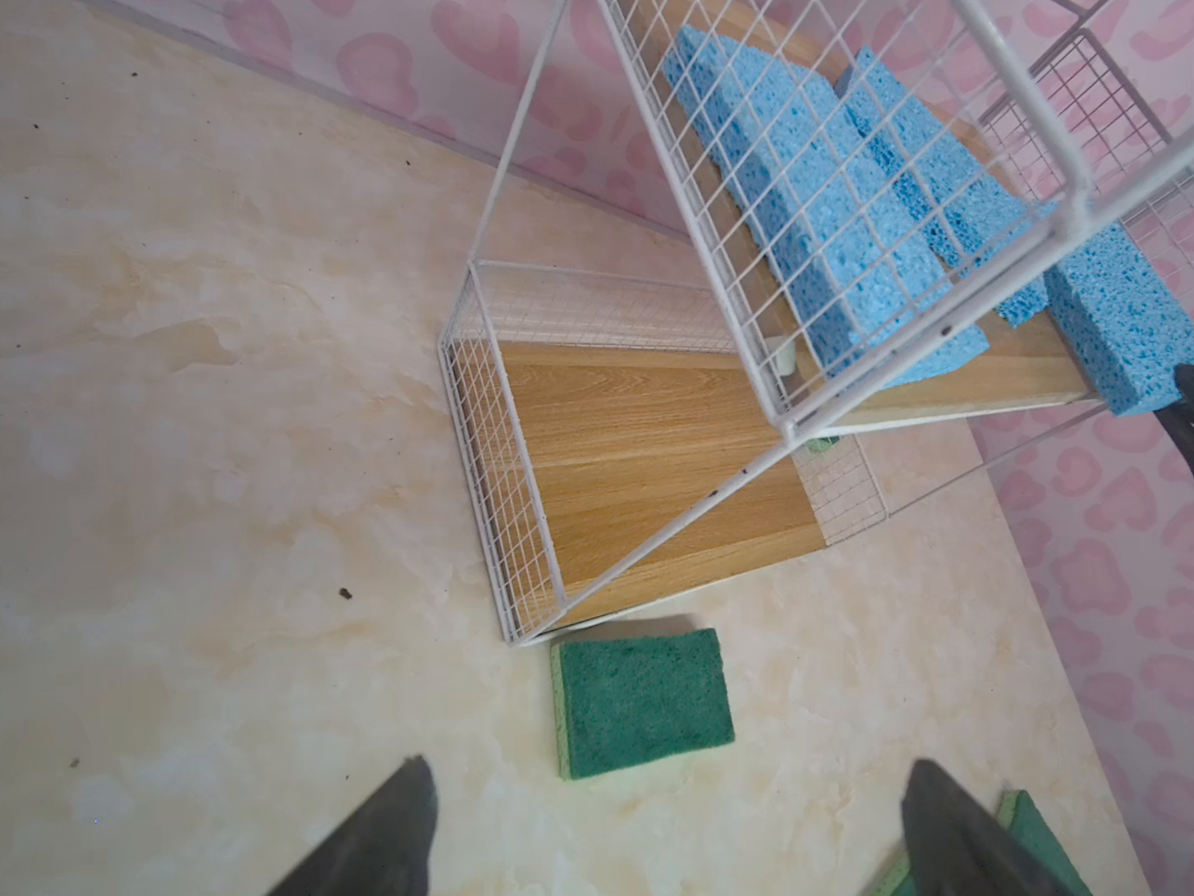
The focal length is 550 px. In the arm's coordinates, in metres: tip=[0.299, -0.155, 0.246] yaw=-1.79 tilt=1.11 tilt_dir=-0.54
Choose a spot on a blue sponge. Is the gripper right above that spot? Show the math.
Blue sponge: pixel (781, 139)
Spot straight below the gripper: (405, 814)
Offset right in the image ≈ 0.018 m
Offset up in the image ≈ 0.155 m
Image right, in the arm's axes = (cos(yaw), sin(yaw)) = (cos(-1.79), sin(-1.79)) = (-0.217, -0.976)
Image up, in the arm's axes = (-sin(yaw), cos(yaw)) = (0.976, -0.217)
Move = offset right × image right + offset up × image up = 0.018 × (-0.217, -0.976) + 0.155 × (0.976, -0.217) = (0.147, -0.051) m
Goal = tip + move = (0.299, -0.155) + (0.147, -0.051) = (0.446, -0.206) m
Distance to move = √(0.147² + (-0.051)²) = 0.156 m
Lined up (within 0.02 m)? 0.156 ≥ 0.02, so no
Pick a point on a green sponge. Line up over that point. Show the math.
Green sponge: pixel (639, 693)
Spot straight below the gripper: (405, 814)
Offset right in the image ≈ 0.116 m
Offset up in the image ≈ 0.061 m
Image right, in the arm's axes = (cos(yaw), sin(yaw)) = (cos(-1.79), sin(-1.79)) = (-0.217, -0.976)
Image up, in the arm's axes = (-sin(yaw), cos(yaw)) = (0.976, -0.217)
Move = offset right × image right + offset up × image up = 0.116 × (-0.217, -0.976) + 0.061 × (0.976, -0.217) = (0.034, -0.126) m
Goal = tip + move = (0.299, -0.155) + (0.034, -0.126) = (0.333, -0.281) m
Distance to move = √(0.034² + (-0.126)²) = 0.131 m
Lined up before moving (within 0.02 m)? 0.131 ≥ 0.02, so no
